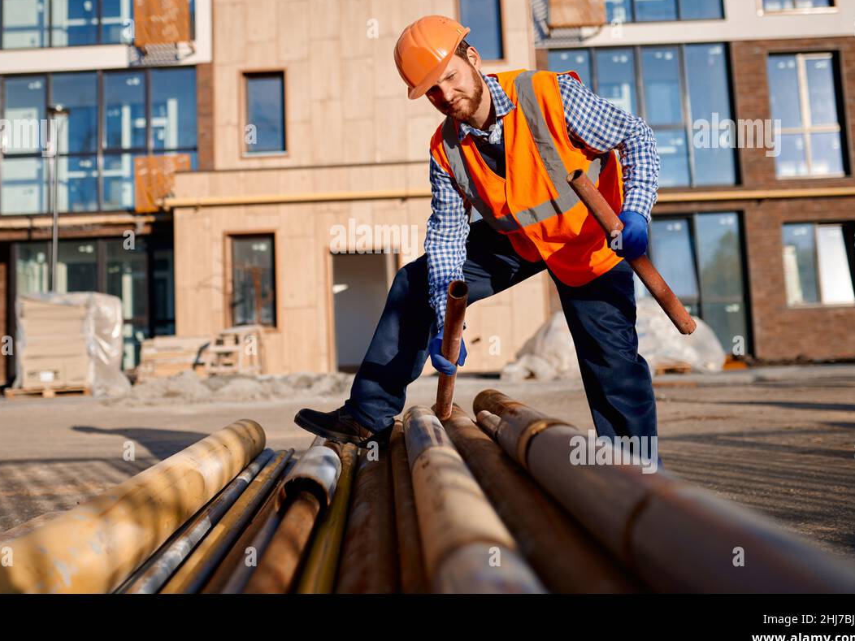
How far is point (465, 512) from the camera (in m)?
1.252
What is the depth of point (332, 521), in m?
1.761
